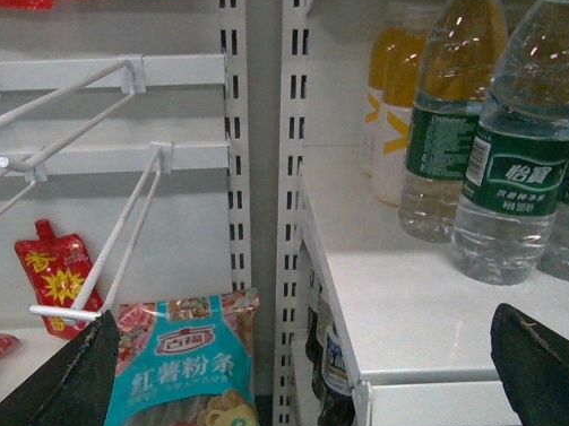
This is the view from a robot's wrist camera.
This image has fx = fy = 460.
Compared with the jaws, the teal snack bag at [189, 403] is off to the left.
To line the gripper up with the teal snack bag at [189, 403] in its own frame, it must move 13.2 in down.
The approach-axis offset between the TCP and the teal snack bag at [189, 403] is 9.9 in.
